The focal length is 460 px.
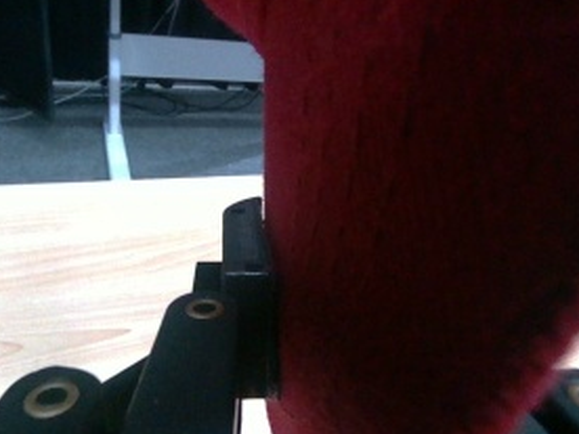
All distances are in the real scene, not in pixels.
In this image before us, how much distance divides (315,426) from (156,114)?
6.376 ft

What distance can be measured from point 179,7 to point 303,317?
1.81m

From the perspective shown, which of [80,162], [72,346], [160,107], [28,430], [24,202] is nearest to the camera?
[28,430]

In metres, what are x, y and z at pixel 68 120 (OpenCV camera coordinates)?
(-0.863, -0.378, 1.678)

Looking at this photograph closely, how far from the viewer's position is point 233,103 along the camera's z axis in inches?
84.73

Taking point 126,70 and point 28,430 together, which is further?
point 126,70

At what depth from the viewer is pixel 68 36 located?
1.76 m

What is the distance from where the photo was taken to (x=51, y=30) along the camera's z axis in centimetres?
172.4

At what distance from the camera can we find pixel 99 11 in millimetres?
1756

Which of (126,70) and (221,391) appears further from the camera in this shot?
(126,70)

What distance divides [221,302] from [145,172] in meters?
1.52

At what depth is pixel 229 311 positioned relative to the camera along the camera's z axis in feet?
0.24

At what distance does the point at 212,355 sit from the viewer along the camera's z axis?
0.212 ft

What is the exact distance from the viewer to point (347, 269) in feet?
0.21

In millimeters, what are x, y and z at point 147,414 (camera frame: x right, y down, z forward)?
(-17, 24, 53)

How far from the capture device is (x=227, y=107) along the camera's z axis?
6.866 feet

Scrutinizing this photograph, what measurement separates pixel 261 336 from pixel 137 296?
0.908 ft

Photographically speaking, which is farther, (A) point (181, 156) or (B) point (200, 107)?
(B) point (200, 107)

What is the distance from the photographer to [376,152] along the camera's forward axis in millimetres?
53

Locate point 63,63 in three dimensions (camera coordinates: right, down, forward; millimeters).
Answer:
(-954, -651, 1817)

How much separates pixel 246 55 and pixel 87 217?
1.42m

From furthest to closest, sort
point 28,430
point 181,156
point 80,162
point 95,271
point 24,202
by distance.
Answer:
point 181,156
point 80,162
point 24,202
point 95,271
point 28,430
